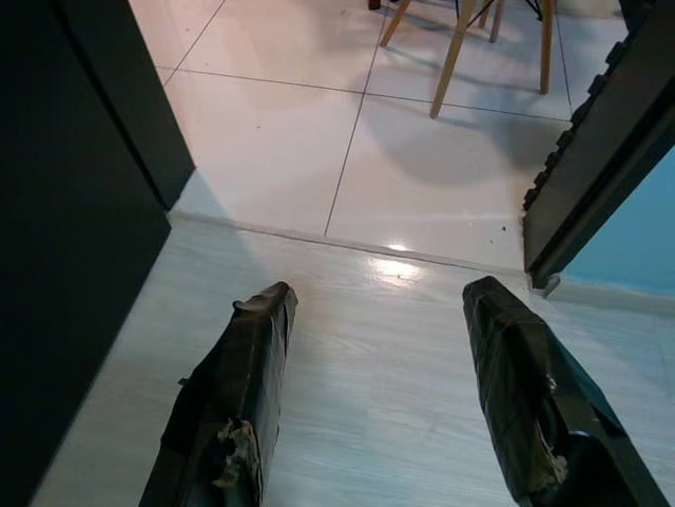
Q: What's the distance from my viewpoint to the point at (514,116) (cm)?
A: The point at (514,116) sits about 109.0 cm away.
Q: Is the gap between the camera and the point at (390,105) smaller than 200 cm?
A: Yes.
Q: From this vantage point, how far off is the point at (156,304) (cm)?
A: Roughly 80.4 cm.
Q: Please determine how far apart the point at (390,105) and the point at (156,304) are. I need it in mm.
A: About 750 mm.
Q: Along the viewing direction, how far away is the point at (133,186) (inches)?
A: Depth: 30.4 in.
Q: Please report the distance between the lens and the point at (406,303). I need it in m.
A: Roughly 0.806 m from the viewpoint.
